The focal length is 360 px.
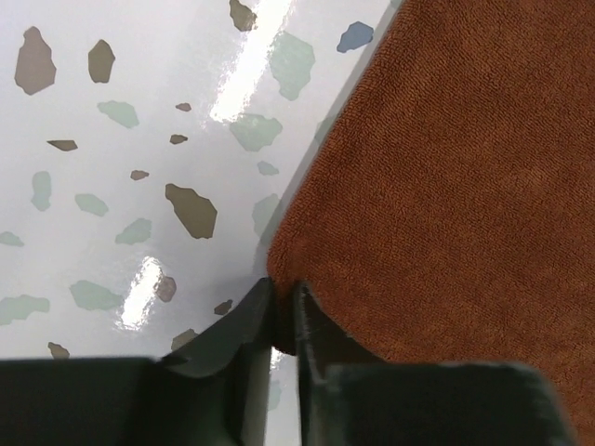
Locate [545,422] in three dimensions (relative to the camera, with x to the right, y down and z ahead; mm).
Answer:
(20, 17, 30)

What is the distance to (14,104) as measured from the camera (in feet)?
0.40

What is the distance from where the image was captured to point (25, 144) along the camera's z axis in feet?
0.41

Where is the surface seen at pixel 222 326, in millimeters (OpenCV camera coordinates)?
(-21, 26, 93)

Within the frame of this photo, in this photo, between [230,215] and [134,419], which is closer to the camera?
[134,419]

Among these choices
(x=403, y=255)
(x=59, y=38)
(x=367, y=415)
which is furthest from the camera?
(x=403, y=255)

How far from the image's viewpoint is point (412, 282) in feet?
0.53

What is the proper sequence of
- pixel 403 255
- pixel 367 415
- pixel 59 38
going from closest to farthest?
1. pixel 367 415
2. pixel 59 38
3. pixel 403 255

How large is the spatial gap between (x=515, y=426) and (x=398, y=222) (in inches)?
5.04

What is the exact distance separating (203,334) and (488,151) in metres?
0.14

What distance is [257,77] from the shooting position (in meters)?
0.14

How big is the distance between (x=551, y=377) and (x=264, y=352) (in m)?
0.16

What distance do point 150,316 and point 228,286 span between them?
33 millimetres

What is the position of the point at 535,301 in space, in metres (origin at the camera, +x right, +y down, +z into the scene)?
(0.112, 0.037, 0.174)

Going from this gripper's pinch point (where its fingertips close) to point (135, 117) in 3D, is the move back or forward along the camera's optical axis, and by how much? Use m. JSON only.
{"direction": "back", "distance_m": 0.019}

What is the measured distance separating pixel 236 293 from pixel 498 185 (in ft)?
0.40

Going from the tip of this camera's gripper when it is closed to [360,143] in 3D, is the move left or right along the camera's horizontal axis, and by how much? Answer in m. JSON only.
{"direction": "right", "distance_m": 0.031}

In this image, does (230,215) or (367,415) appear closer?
(367,415)

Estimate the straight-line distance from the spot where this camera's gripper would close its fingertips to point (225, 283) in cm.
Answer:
2.4

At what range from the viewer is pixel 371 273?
0.519 feet

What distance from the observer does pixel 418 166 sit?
0.496 feet

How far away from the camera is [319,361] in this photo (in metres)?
0.07

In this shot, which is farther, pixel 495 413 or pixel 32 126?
pixel 32 126

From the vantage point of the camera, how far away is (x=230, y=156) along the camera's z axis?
13.9cm

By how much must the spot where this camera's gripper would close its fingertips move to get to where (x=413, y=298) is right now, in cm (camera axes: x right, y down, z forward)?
(5.8, 0.9, 1.6)

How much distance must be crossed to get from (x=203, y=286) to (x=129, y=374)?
11.8 centimetres

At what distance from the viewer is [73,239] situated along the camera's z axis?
133 mm
